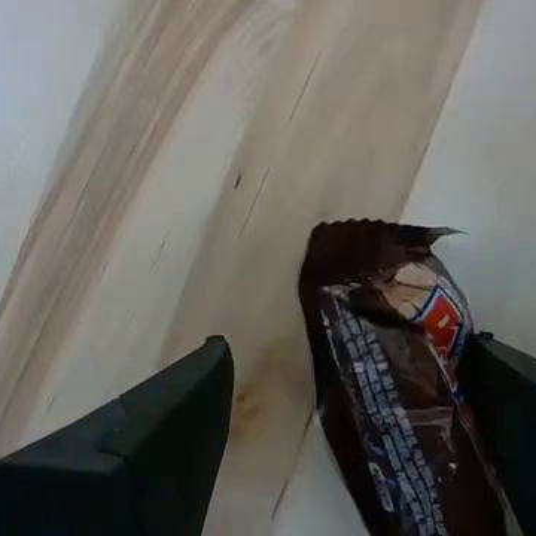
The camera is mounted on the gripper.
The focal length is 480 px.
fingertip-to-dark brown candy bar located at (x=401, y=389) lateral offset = right: 0.4 in
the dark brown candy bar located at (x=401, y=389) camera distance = 3.9 in
